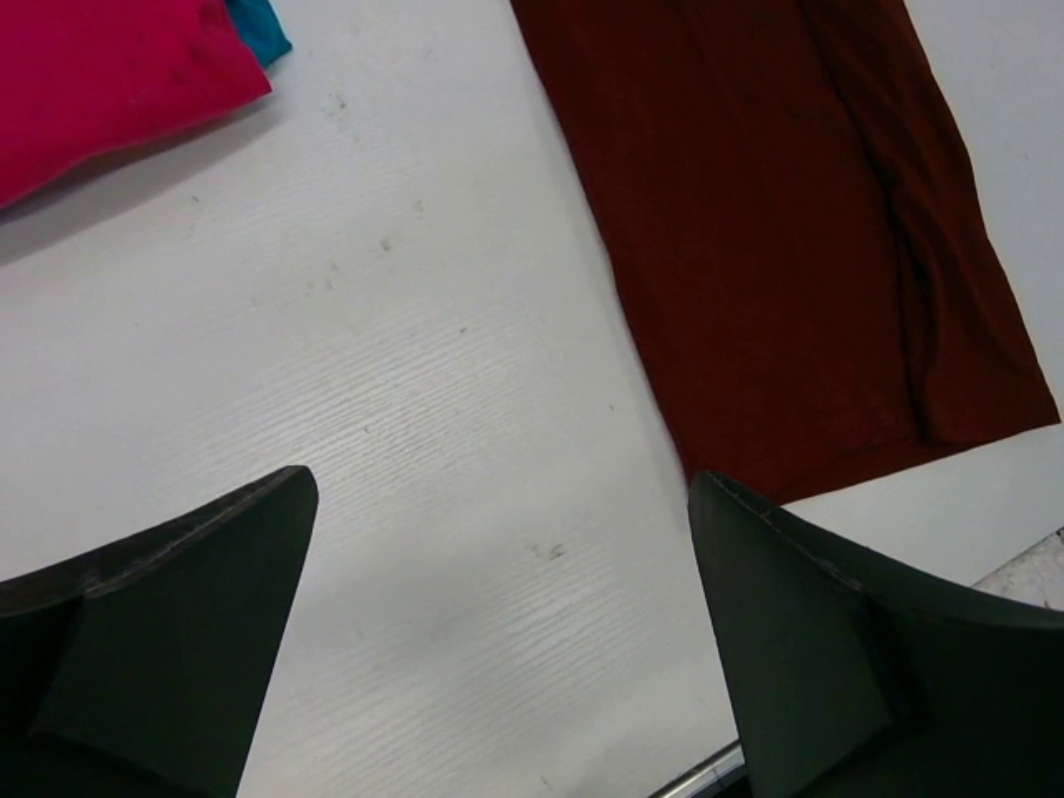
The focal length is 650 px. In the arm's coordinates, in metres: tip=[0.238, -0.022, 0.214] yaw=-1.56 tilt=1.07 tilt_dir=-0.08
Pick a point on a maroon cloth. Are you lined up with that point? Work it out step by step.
Maroon cloth: at (773, 167)
Spot straight below the gripper: (452, 509)
Gap right in the image: about 0.189 m
Gap up in the image: about 0.210 m
Image right, in the arm's axes = (cos(yaw), sin(yaw)) = (cos(-1.56), sin(-1.56)) = (0.011, -1.000)
Image up, in the arm's axes = (-sin(yaw), cos(yaw)) = (1.000, 0.011)
Move = gap right * image right + gap up * image up = 0.189 * (0.011, -1.000) + 0.210 * (1.000, 0.011) = (0.212, -0.187) m
New position = tip + move = (0.238, -0.022) + (0.212, -0.187) = (0.450, -0.209) m
Length of the move = sqrt(0.212^2 + (-0.187)^2) = 0.283 m
Lined up (within 0.02 m)? 0.283 >= 0.02, so no
